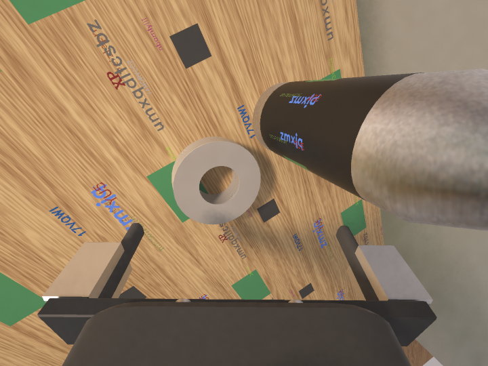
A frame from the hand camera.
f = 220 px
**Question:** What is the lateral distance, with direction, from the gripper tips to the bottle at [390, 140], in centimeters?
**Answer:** right by 5.0 cm

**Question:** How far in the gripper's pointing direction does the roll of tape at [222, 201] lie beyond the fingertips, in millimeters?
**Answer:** ~55 mm

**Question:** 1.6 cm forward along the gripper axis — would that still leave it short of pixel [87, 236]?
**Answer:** yes

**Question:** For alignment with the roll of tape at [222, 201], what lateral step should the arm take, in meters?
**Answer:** left by 0.016 m

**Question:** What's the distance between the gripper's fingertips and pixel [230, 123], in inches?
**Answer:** ~3.6 in

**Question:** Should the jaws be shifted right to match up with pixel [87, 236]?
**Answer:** no

